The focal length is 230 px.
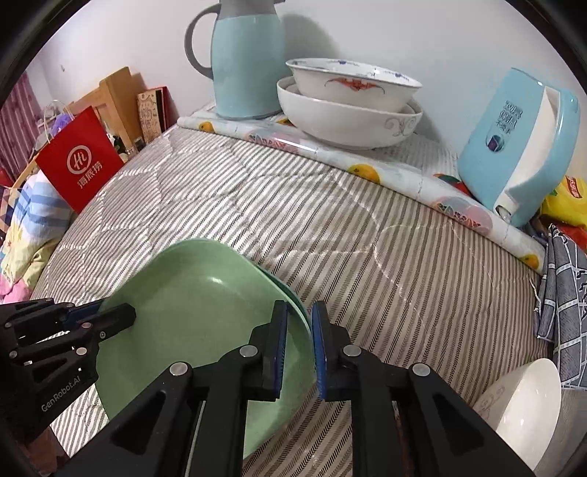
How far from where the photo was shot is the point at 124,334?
12.9cm

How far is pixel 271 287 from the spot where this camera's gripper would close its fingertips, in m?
0.023

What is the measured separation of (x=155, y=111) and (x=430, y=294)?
813 mm

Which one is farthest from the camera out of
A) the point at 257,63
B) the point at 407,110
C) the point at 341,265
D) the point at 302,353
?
the point at 257,63

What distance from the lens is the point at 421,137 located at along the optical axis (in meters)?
0.313

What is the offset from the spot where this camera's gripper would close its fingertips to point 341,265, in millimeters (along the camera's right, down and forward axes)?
(35, -24, 59)

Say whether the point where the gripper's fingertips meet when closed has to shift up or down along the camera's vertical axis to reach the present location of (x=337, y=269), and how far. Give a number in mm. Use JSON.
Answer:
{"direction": "up", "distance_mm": 20}

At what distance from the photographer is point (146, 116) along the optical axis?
541mm

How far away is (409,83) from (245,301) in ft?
1.114

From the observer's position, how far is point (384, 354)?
0.148 meters

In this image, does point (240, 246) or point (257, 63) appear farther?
point (257, 63)

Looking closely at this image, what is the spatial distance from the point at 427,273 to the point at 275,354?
0.166 meters

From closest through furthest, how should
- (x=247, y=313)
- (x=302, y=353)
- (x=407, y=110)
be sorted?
(x=302, y=353)
(x=247, y=313)
(x=407, y=110)

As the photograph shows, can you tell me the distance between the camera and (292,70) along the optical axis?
20.8cm

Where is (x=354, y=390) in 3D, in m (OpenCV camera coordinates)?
(0.019, 0.046, 0.062)

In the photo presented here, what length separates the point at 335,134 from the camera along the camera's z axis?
22.4 centimetres

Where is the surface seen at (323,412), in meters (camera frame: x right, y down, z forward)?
(0.018, 0.113, 0.128)

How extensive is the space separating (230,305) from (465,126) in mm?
431

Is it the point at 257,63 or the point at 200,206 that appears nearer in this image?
the point at 200,206

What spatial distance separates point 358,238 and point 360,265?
0.027 m

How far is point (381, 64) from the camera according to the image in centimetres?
26.0

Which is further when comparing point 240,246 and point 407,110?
point 407,110

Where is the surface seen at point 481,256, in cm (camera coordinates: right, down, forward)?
(20.4, 0.8, 19.0)

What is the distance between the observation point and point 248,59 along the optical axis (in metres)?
0.237

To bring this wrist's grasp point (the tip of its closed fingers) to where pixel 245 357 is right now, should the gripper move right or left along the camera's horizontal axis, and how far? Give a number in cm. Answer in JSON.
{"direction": "left", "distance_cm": 2.0}

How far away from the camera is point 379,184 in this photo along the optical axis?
9.39 inches

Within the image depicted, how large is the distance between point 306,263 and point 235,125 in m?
0.228
